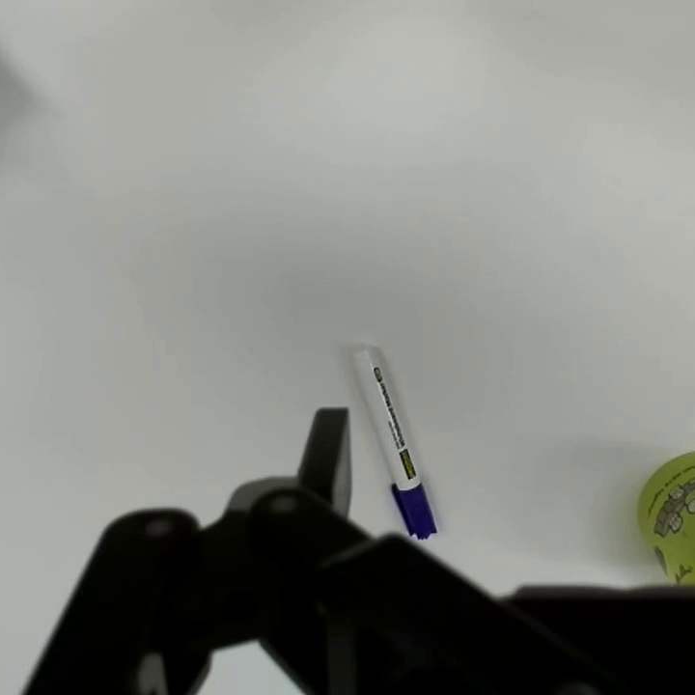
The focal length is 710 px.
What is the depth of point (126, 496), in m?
0.46
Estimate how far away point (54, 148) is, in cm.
40.1
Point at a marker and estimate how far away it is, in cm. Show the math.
Location: (379, 392)
Opposite edges: (367, 347), (423, 539)
Span in the image = √((423 − 367)² + (539 − 347)²) = 200 px
Real span ≈ 13.2 cm
Distance from the camera = focal length × real span ÷ span in the image = 710 × 13.2 ÷ 200 = 46.9 cm
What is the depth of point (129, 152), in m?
0.40
